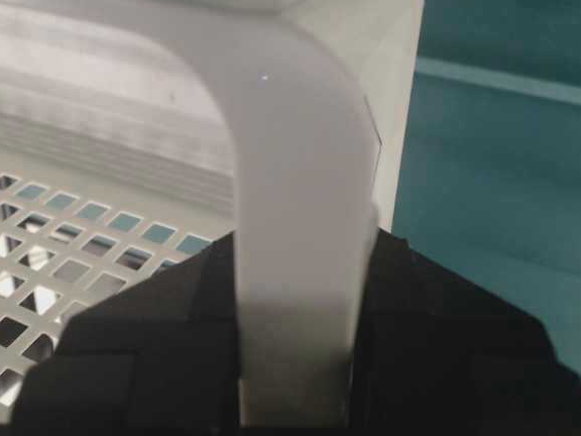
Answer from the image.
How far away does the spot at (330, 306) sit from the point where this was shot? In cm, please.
9.7 cm
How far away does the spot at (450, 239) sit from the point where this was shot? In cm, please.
57.9 cm
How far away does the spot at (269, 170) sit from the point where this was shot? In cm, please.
8.8 cm
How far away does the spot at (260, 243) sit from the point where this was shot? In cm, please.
9.4 cm
